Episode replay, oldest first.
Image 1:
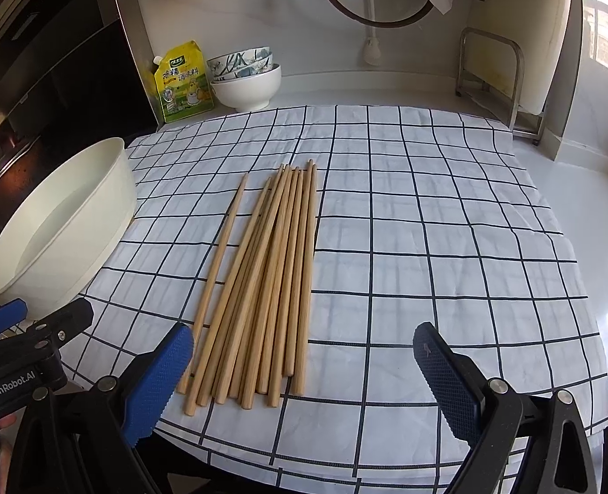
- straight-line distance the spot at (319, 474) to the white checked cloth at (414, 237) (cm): 18.9
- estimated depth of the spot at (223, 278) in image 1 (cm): 21.3
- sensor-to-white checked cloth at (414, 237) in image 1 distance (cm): 21.7
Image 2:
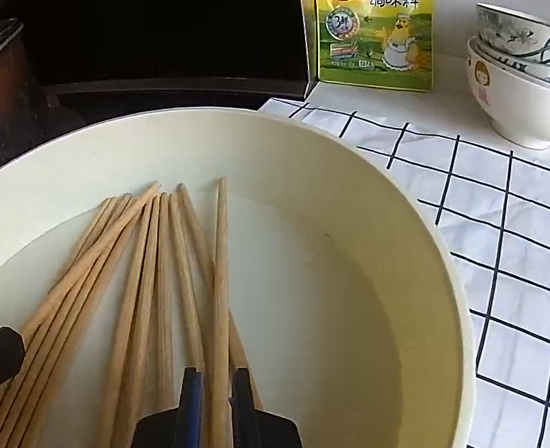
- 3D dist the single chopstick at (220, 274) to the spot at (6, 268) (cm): 15.2
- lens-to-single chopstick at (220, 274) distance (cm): 20.8
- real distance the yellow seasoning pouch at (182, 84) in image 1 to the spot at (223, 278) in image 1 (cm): 51.1
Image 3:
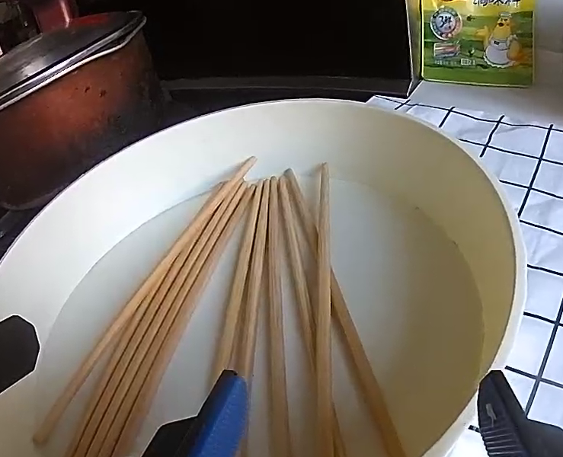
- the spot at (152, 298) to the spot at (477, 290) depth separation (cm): 5.2
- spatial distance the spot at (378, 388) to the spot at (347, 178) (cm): 16.1
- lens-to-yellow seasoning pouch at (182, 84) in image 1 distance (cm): 48.3
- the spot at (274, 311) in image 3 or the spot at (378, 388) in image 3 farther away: spot at (274, 311) in image 3
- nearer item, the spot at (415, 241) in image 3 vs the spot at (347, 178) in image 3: spot at (415, 241) in image 3
